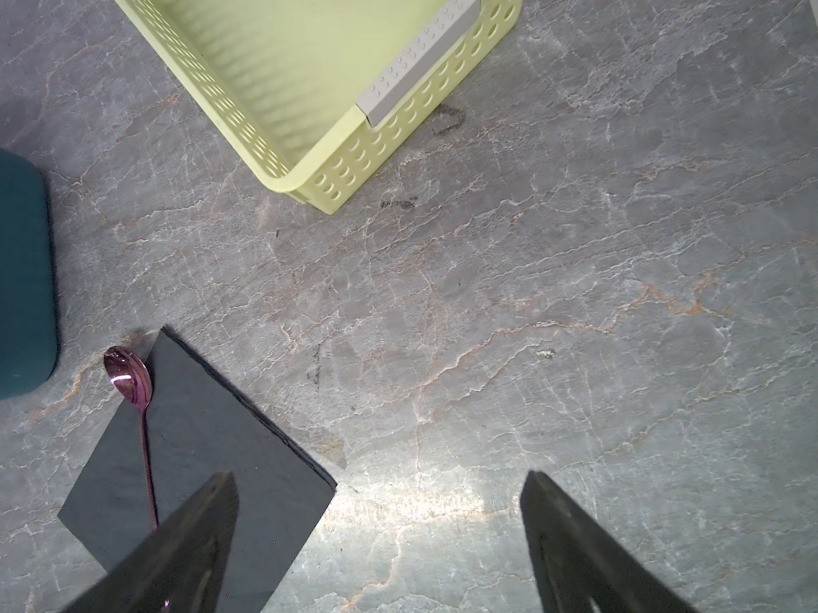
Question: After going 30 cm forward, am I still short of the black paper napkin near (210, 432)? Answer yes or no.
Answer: No.

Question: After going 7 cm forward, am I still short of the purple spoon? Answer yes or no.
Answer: Yes.

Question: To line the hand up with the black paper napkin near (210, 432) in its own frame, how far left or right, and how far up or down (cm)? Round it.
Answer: 14 cm left and 14 cm down.

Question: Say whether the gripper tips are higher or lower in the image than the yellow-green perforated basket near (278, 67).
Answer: Lower.

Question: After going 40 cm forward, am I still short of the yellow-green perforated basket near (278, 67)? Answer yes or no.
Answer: No.

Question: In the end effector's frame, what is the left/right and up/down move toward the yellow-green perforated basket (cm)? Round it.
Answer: 8 cm left and 12 cm up.

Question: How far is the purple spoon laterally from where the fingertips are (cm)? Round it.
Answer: 21 cm left.

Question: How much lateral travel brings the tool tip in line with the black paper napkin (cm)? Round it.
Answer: 14 cm left.

